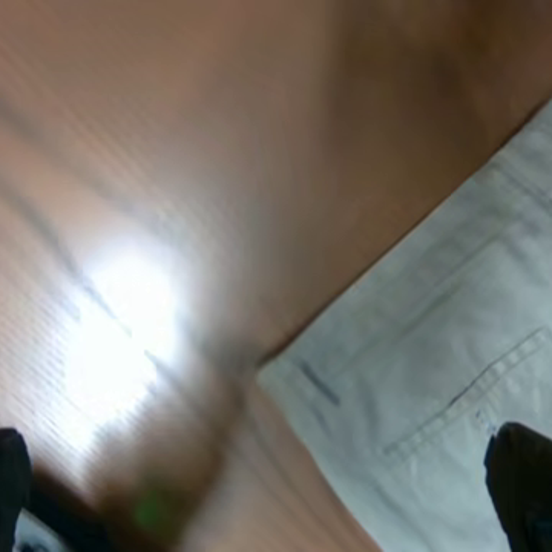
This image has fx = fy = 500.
With respect to the gripper tips, the lateral displacement of the white cloth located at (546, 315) is 18.8cm to the right.
Depth-wise, along the approach, the white cloth lies in front of the fingers by 20.7cm.
